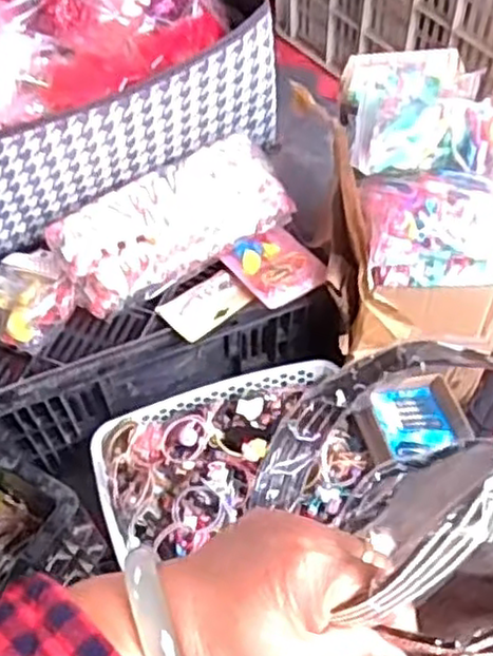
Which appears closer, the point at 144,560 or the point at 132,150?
the point at 144,560

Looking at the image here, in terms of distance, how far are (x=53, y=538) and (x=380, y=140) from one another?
46.0 cm

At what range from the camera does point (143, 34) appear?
2.487 feet

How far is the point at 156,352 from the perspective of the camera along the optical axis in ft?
2.539

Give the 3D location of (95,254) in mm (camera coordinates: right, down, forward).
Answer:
(-143, -67, 733)

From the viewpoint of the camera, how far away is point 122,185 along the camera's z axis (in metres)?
0.807

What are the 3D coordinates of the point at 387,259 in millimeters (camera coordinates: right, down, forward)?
(129, -60, 708)

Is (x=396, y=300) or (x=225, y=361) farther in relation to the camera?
(x=225, y=361)

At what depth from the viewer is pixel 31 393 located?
75.1cm

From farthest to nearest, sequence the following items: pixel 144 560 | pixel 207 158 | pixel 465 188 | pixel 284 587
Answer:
1. pixel 207 158
2. pixel 465 188
3. pixel 144 560
4. pixel 284 587

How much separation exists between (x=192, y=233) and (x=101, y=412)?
221 millimetres

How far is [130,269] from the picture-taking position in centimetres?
74.2

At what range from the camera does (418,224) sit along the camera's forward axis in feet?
2.301

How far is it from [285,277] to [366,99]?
7.33 inches

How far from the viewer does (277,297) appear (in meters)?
0.768

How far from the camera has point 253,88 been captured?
803 mm

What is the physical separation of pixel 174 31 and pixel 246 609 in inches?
24.43

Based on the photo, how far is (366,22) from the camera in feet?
3.775

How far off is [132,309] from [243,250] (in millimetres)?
132

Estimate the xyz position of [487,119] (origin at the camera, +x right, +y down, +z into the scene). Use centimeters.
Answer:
(21.7, -18.4, 71.8)

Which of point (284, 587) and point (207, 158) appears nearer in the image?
point (284, 587)

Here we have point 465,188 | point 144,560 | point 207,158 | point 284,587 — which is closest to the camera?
point 284,587

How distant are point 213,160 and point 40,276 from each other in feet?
0.685
